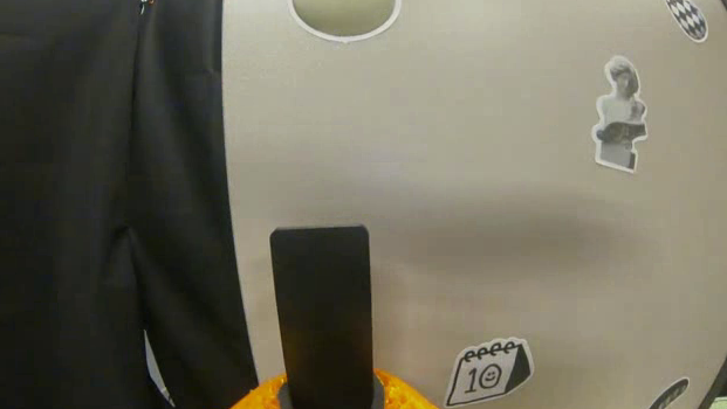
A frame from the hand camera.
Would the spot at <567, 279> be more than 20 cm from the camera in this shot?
no
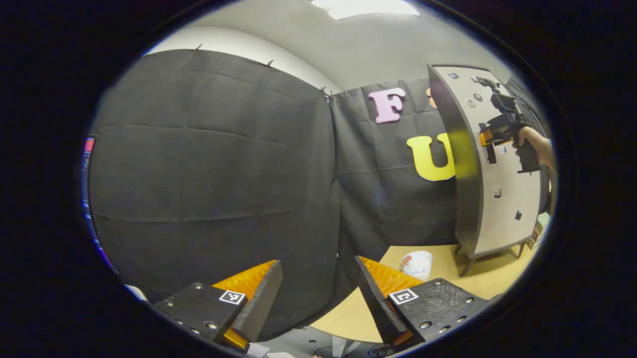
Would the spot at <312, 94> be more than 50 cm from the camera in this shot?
yes
